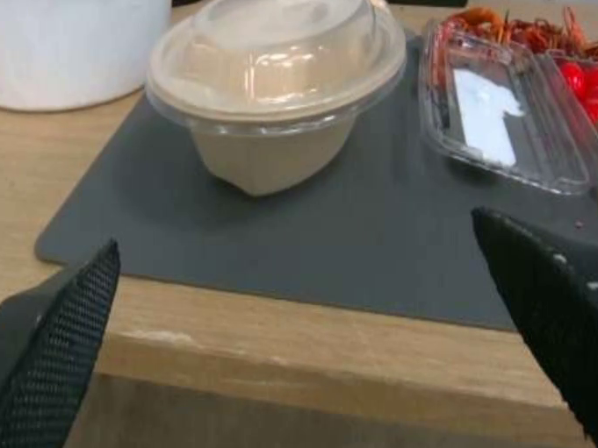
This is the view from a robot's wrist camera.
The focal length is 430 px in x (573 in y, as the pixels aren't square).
1. I want to know how far the white tub at (44, 4) is from the camera. In cm, please.
28.9 centimetres
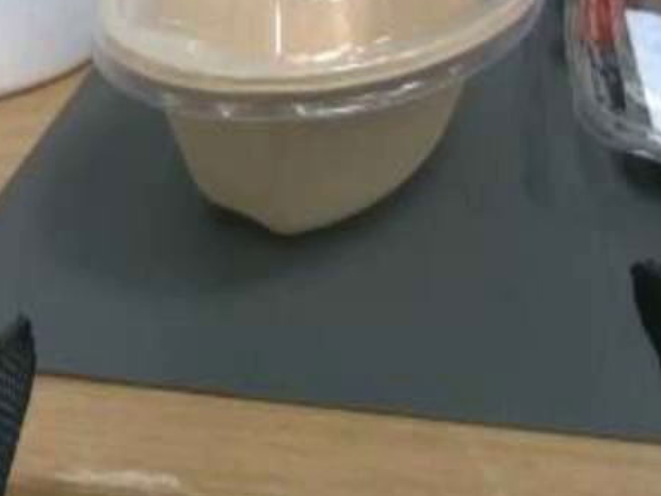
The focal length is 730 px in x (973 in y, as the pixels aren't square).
2. I want to know how far the spot at (517, 414) is from the camera. In cm, please.
20.9 centimetres
